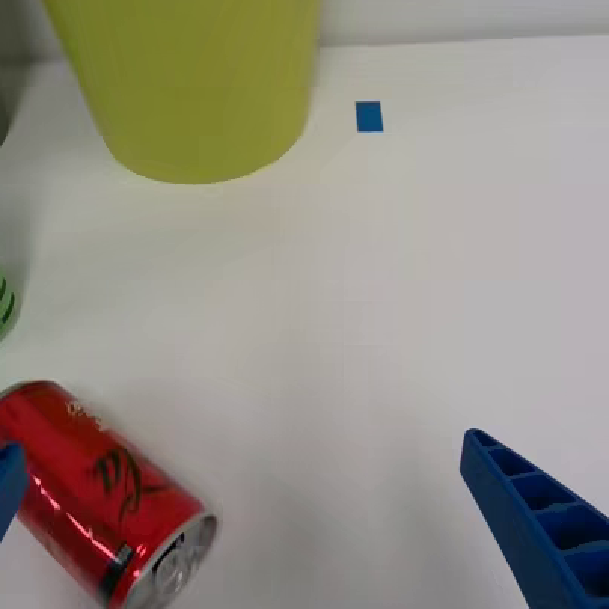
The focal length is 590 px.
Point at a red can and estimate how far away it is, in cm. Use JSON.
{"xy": [127, 532], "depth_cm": 21.4}
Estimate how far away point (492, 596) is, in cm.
23.8
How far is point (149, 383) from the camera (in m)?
0.313
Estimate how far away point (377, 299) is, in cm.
33.8
